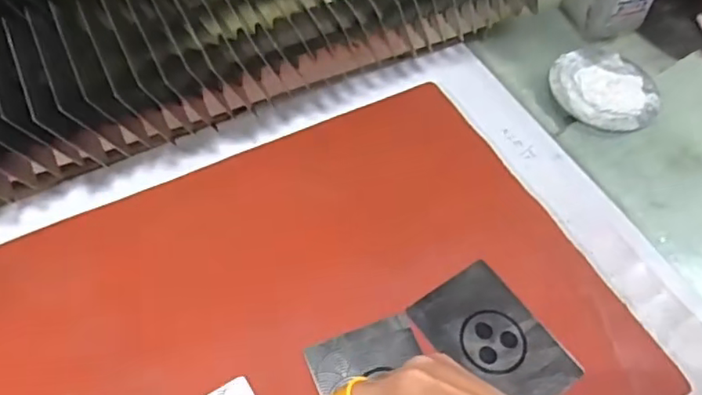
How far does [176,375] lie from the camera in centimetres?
33.5

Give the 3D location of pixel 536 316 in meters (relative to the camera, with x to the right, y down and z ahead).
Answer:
(0.110, 0.071, 0.375)

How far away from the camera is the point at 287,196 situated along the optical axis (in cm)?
41.6

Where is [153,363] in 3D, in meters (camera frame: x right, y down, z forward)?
(-0.106, 0.089, 0.336)

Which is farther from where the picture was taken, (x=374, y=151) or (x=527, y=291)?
(x=374, y=151)

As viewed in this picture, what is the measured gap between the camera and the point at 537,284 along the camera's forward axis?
385 mm

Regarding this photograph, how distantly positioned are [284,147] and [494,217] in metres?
0.152

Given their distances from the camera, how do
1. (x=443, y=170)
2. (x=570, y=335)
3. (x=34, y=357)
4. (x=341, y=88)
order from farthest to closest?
(x=341, y=88) → (x=443, y=170) → (x=570, y=335) → (x=34, y=357)

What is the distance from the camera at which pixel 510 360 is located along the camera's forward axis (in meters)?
0.355

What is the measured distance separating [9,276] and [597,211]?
1.229 ft

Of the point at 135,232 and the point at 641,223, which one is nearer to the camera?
the point at 135,232

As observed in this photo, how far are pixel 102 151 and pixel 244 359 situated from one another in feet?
0.510

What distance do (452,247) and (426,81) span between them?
0.146 m

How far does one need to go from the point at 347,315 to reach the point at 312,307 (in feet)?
0.069

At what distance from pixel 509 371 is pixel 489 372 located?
1.2cm

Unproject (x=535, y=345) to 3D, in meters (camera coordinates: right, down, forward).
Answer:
(0.106, 0.085, 0.361)

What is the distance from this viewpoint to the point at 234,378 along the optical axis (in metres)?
0.337

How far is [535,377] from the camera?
350 mm

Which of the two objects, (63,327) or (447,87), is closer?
(63,327)

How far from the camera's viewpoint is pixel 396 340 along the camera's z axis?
0.357 meters

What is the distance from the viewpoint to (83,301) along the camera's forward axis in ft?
1.147

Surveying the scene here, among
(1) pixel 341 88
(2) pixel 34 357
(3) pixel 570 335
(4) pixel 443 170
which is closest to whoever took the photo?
(2) pixel 34 357

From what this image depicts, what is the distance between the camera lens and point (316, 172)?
1.407ft
